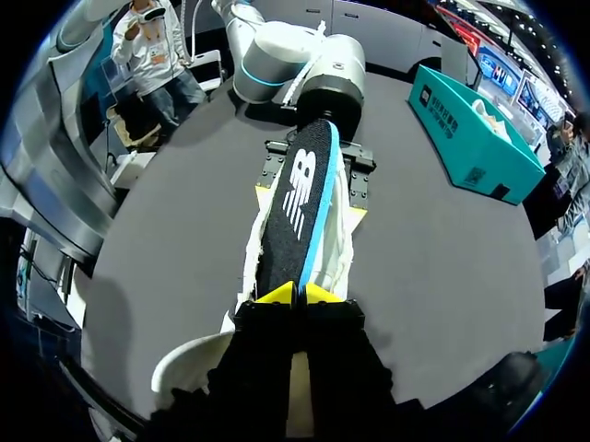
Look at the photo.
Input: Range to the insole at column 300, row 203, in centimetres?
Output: 13.1 centimetres.
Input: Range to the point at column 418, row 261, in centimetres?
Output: 21.4 centimetres.
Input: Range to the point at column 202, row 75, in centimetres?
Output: 158.8 centimetres.
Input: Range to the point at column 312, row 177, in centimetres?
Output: 12.9 centimetres.
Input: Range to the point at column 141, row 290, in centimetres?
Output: 18.3 centimetres.
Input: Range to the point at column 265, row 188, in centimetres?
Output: 20.0 centimetres.
